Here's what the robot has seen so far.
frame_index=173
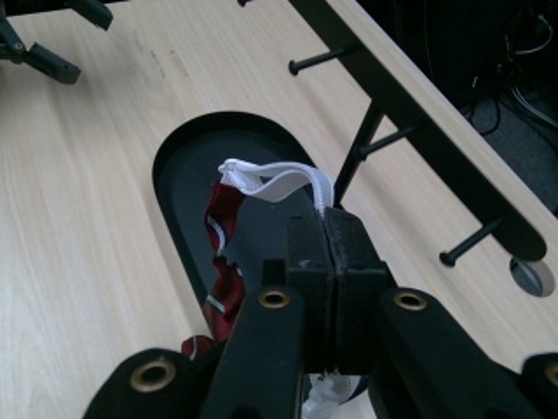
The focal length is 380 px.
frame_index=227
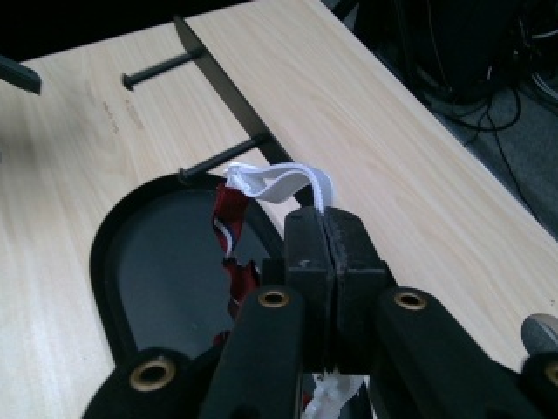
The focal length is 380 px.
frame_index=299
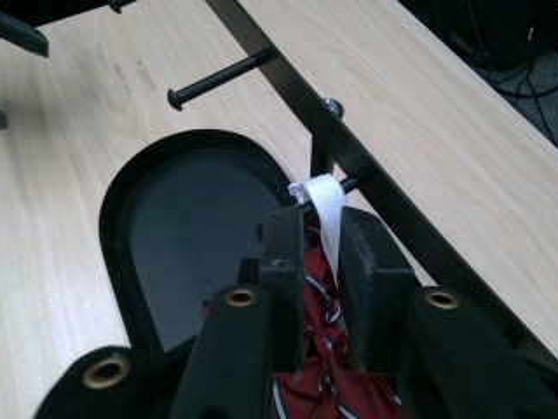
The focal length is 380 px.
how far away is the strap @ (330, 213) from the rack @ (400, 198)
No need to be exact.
3 cm
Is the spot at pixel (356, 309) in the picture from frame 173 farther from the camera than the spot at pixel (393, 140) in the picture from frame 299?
no
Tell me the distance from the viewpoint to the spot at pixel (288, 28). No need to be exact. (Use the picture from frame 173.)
54 cm
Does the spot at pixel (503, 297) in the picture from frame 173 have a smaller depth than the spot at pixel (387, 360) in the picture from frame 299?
no
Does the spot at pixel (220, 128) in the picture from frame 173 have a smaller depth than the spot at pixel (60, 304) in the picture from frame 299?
no
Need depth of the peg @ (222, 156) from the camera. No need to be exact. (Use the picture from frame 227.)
17 cm
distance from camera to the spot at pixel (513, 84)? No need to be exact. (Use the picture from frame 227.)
145 cm
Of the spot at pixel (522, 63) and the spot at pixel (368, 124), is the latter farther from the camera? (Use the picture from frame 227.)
no
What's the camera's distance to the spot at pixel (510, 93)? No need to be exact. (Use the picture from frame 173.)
159 cm
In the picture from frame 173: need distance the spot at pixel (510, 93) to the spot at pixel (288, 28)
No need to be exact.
145 cm
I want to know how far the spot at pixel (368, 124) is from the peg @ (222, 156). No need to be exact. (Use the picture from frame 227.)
30 cm
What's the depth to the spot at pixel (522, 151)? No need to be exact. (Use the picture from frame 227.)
131 cm
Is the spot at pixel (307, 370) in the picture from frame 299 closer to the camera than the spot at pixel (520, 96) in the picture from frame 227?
yes
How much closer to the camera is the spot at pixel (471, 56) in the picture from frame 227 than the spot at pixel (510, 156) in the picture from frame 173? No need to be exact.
21 cm
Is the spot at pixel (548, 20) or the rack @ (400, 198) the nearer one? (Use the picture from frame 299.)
the rack @ (400, 198)
